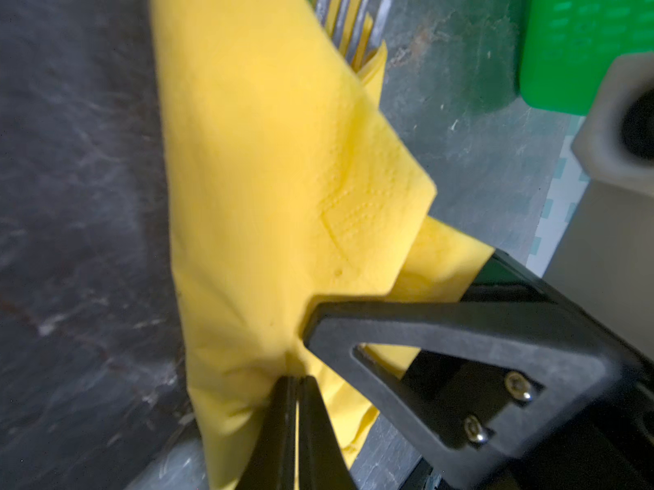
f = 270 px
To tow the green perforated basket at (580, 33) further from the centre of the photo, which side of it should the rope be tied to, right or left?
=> right
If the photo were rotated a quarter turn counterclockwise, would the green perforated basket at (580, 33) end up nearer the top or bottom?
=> top
